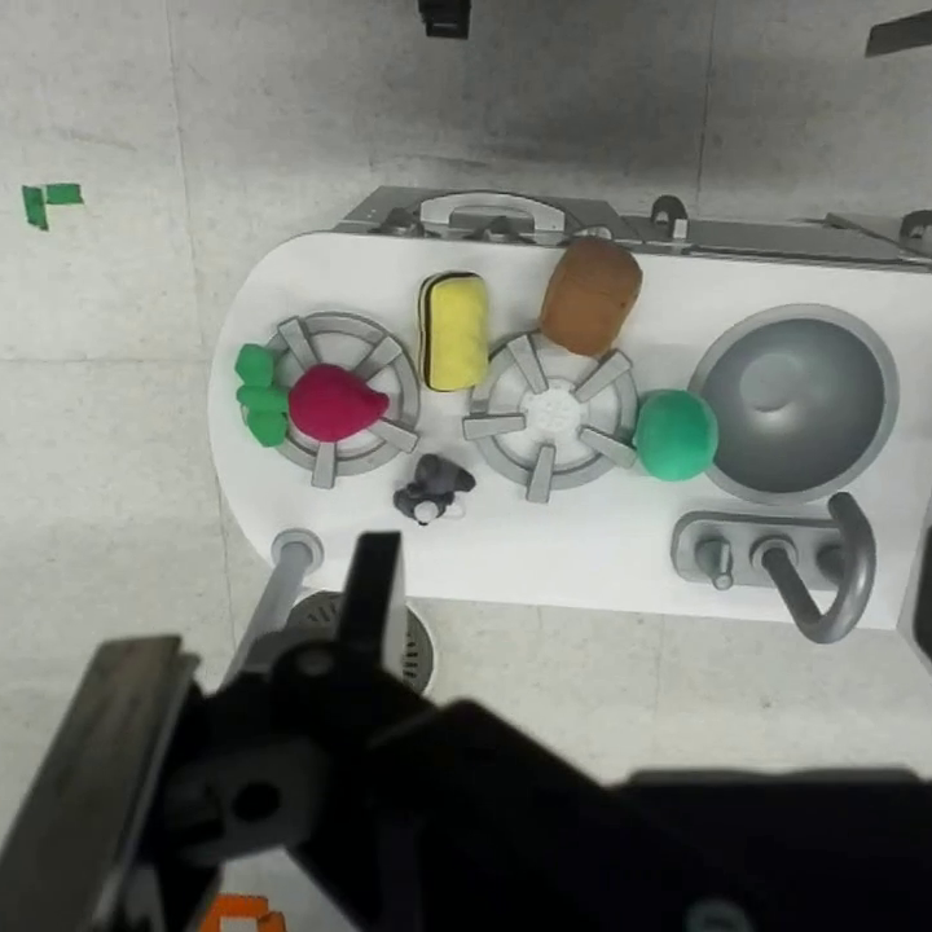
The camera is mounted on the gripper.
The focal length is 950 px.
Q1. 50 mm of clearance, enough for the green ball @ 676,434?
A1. nope

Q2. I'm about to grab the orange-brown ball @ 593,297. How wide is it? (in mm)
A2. 59 mm

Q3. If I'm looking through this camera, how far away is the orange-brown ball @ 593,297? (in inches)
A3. 25.0 in

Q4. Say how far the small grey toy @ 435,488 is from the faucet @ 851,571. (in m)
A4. 0.310 m

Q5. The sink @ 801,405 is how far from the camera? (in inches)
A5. 29.3 in

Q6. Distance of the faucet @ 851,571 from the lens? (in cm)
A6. 59.7 cm

